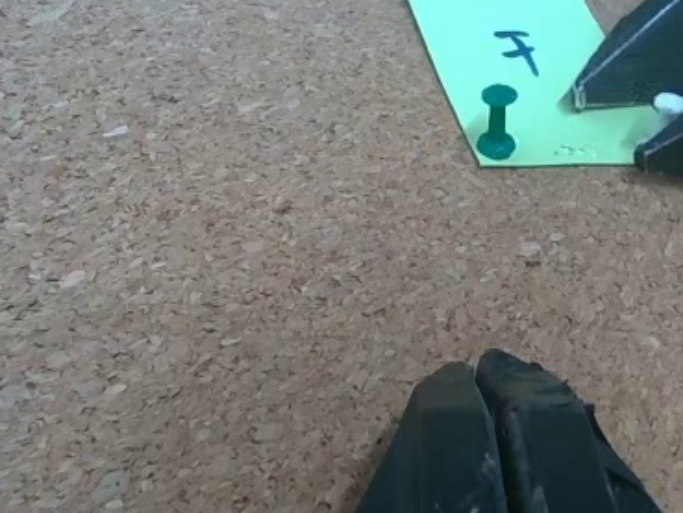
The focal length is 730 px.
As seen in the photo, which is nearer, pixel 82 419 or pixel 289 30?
pixel 82 419

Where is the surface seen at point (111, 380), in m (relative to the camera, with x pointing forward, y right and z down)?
(0.101, -0.031, 0.017)

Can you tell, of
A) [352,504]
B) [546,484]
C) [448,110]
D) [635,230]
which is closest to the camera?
[546,484]

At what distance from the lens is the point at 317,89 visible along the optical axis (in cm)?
15.3

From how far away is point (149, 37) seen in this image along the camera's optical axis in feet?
0.522

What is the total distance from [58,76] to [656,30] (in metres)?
0.122

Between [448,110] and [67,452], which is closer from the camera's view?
[67,452]

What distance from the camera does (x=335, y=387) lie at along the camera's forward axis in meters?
0.103

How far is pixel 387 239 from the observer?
12.5 cm

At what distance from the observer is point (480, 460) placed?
0.226 feet

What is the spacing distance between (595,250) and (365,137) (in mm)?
49

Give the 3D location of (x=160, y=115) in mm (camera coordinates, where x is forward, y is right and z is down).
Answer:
(141, -33, -26)

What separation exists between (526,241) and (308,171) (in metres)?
0.041

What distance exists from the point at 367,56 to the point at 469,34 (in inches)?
1.13

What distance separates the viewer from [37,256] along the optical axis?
0.115 meters

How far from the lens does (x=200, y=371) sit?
0.103 m

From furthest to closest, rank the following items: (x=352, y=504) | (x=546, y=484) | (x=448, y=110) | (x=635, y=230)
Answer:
(x=448, y=110) > (x=635, y=230) > (x=352, y=504) > (x=546, y=484)

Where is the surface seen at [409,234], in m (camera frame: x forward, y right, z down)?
(0.126, 0.012, -0.004)

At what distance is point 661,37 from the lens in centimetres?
15.5

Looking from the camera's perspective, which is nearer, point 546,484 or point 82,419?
point 546,484

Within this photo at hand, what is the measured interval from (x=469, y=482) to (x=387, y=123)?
0.095 meters

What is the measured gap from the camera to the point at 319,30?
6.68 inches

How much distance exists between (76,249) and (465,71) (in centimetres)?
9.2
